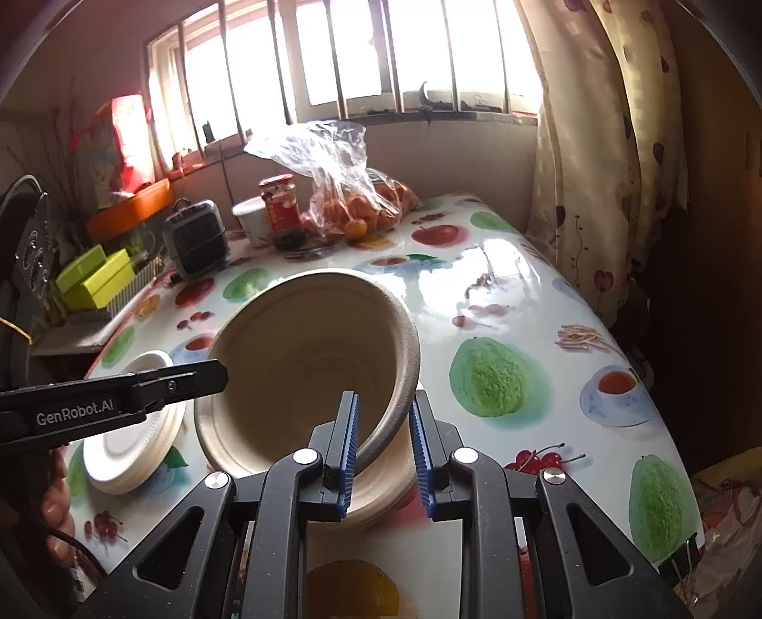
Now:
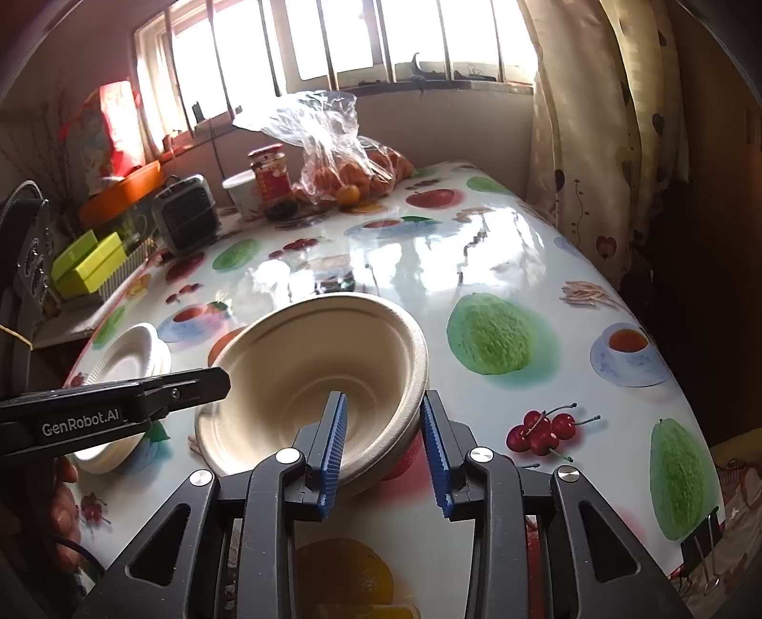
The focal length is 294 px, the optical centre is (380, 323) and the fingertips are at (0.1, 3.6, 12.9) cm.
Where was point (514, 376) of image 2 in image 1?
[509, 419]
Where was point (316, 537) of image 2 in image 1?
[327, 559]
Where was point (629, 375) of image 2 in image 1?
[616, 416]
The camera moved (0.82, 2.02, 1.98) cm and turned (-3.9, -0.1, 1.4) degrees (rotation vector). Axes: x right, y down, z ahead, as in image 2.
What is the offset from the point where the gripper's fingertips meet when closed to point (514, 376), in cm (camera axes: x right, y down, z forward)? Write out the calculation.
In image 1: (509, 419)
Lens distortion: too large to triangulate
Depth ≈ 18.9 cm
Right of the camera ≈ 9.4 cm
Down from the camera ≈ 3.8 cm
From the fingertips = (right, down, depth) - fingertips = (9.4, 3.8, 18.9) - (0.1, 3.6, 12.9) = (9.3, 0.2, 6.0) cm
Between the fingers? no
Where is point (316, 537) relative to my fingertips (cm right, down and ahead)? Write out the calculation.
In image 1: (327, 559)
Lens distortion: too large to triangulate
Depth ≈ 12.9 cm
Right of the camera ≈ -3.6 cm
Down from the camera ≈ 11.9 cm
From the fingertips = (right, down, depth) - fingertips = (-3.6, 11.9, 12.9) - (0.1, 3.6, 12.9) = (-3.7, 8.3, 0.0) cm
Between the fingers? no
